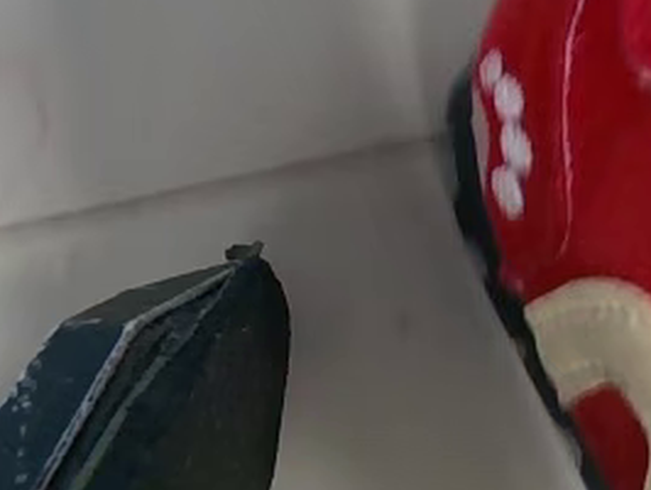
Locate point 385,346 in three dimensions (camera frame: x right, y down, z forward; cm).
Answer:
(0.7, 1.1, 10.9)

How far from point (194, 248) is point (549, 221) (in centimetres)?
3.8

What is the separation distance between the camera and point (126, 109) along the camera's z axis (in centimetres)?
10.7

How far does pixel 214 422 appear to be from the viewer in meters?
0.079

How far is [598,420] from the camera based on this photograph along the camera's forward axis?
9.0cm

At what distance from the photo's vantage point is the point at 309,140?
0.369 ft

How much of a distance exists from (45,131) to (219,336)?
0.119 feet

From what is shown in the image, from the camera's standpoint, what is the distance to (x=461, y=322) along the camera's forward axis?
0.113 meters

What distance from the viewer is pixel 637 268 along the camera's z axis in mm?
81

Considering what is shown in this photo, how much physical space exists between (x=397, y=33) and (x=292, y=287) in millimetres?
34

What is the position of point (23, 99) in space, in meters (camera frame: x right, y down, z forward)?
(-0.030, -0.015, 0.105)

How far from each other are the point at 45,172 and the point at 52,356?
0.034 m

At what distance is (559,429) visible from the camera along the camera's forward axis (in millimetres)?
108

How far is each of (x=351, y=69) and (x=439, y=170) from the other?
0.052 feet

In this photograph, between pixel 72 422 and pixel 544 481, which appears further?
pixel 544 481

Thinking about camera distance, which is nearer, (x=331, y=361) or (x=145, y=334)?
(x=145, y=334)

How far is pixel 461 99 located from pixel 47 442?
0.064 metres

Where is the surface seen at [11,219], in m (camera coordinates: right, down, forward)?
(-0.030, -0.003, 0.102)

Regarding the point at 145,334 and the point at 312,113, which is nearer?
the point at 145,334

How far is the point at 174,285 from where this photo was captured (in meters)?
0.087

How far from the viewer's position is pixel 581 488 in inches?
4.31
